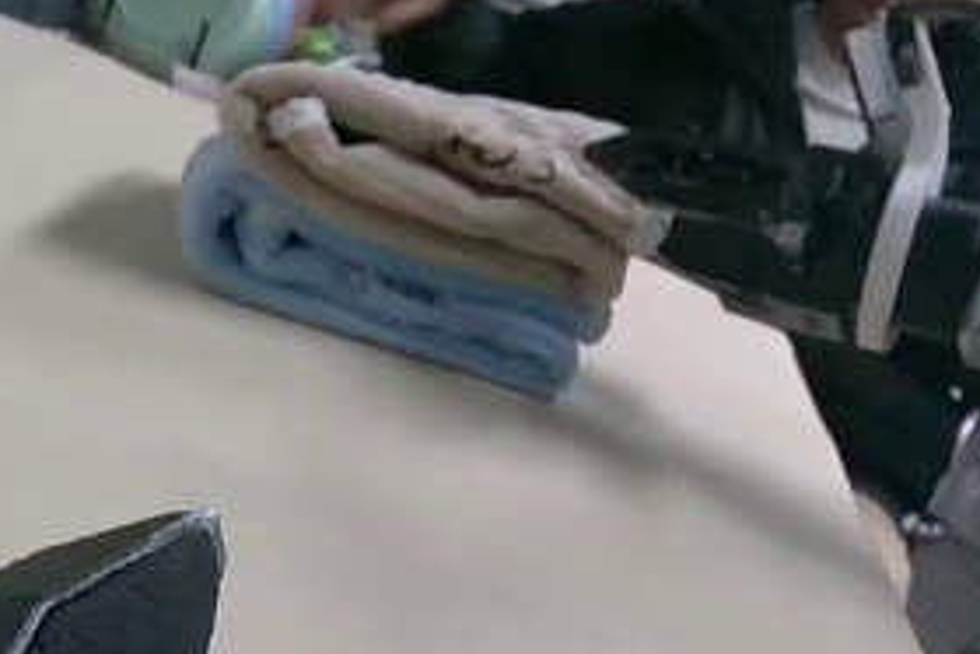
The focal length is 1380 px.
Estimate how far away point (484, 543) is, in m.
0.380
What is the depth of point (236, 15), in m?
1.341
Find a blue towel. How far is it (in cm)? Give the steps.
Position in the image: (260, 250)
Edge pixels: (184, 199), (572, 378)
Apparent size = √((572 - 184)² + (378 - 199)²) = 427 px
Actual size ≈ 15.0 cm
Distance from the camera = focal length × actual size / apparent size = 1380 × 15.0 / 427 = 48.5 cm
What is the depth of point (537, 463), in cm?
44.9
